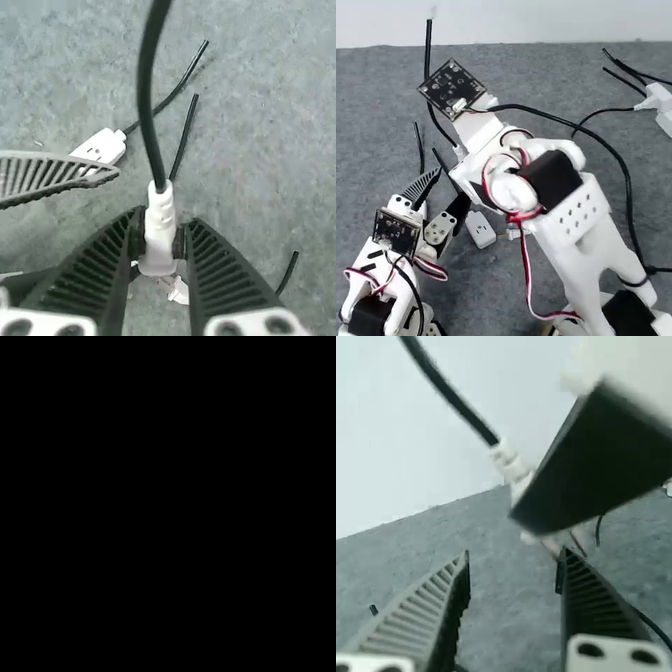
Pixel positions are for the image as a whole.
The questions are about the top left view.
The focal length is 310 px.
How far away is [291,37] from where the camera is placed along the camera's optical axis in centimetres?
36.2

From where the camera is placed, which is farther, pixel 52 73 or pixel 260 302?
pixel 52 73

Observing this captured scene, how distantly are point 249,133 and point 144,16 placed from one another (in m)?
0.175

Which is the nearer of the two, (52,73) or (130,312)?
(130,312)

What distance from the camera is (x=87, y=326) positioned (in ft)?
0.242

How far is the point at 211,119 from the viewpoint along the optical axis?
333 millimetres

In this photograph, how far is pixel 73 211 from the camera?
0.304m

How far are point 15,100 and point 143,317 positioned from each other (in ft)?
0.798

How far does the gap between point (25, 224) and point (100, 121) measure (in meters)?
0.121

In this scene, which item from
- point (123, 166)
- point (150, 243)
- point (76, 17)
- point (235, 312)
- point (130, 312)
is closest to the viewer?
point (235, 312)

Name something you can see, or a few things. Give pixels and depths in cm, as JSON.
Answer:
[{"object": "white two-prong plug", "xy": [157, 242], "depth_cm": 11.9}]

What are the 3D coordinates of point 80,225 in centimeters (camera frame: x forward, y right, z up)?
(30.2, -8.2, -5.4)

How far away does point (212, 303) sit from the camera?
0.083 m

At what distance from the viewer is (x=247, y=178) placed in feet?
1.053

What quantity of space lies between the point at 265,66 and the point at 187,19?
10.2 cm

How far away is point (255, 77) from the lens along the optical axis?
0.348 m

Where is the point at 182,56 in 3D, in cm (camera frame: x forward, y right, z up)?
(34.7, 1.6, 12.3)

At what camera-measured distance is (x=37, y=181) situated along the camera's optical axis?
13.3 centimetres
